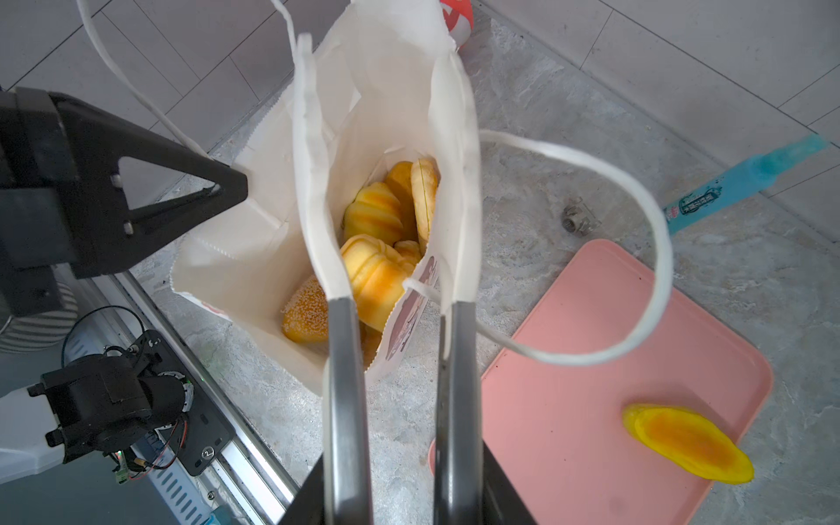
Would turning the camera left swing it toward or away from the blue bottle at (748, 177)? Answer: away from
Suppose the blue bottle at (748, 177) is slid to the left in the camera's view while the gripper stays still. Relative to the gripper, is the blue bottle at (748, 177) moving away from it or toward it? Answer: toward it
